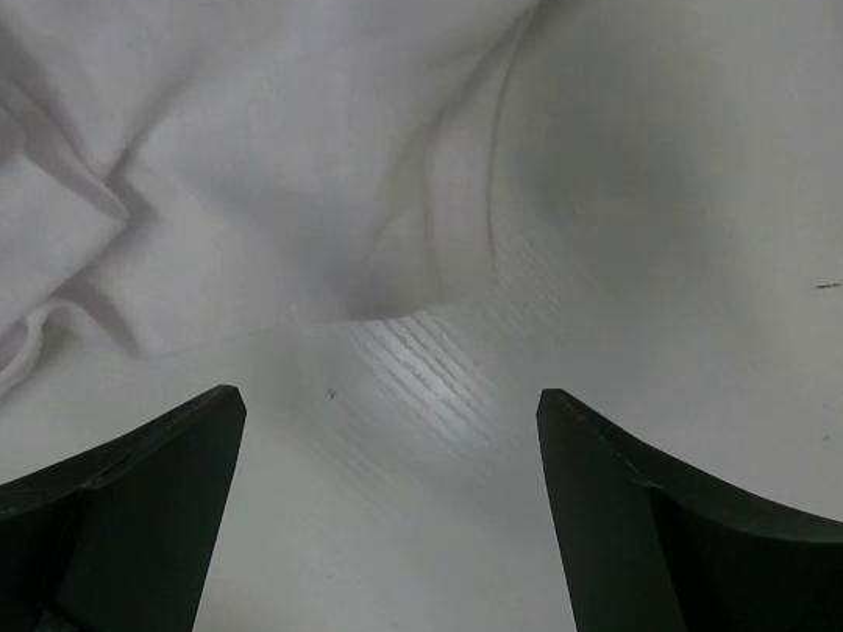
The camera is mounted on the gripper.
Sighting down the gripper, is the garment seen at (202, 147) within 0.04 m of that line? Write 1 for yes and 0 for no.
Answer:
0
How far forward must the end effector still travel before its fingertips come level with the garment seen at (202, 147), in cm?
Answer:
5.9 cm
